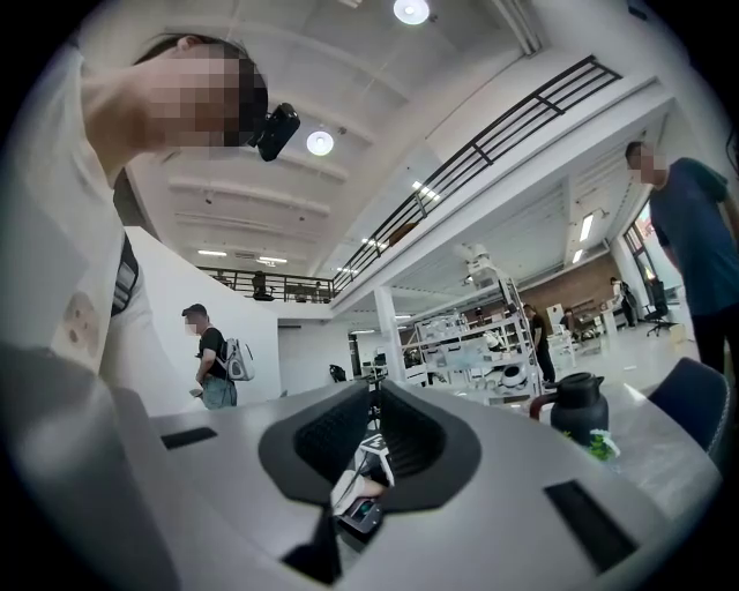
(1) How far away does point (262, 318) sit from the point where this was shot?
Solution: 2.98 m
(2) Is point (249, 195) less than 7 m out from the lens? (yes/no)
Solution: Yes
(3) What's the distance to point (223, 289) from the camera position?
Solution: 2.63 m
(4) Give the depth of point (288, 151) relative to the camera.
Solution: 3.81 m
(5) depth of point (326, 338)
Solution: 6.33 m
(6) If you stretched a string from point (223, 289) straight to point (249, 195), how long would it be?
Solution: 3.95 m
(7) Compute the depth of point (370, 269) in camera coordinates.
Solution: 3.75 m
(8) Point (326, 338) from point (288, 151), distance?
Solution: 6.26 m
